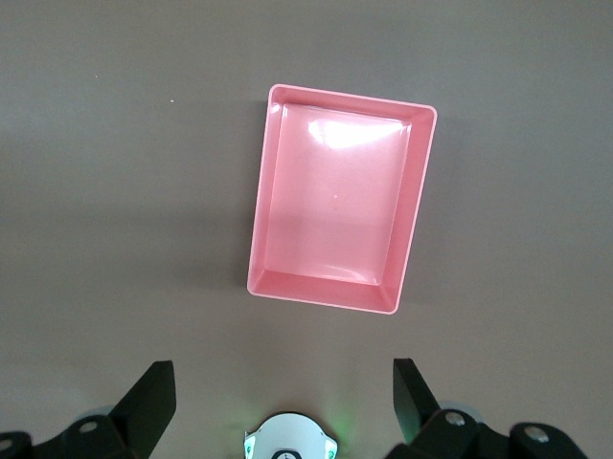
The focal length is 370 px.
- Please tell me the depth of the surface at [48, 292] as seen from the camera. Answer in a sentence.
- From where the picture was taken, the surface at [48, 292] is about 70.9 centimeters away.
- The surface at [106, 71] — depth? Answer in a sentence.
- The surface at [106, 71] lies at roughly 61.8 centimeters from the camera.
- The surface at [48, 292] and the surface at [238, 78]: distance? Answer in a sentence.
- The distance of the surface at [48, 292] from the surface at [238, 78] is about 54.4 centimeters.
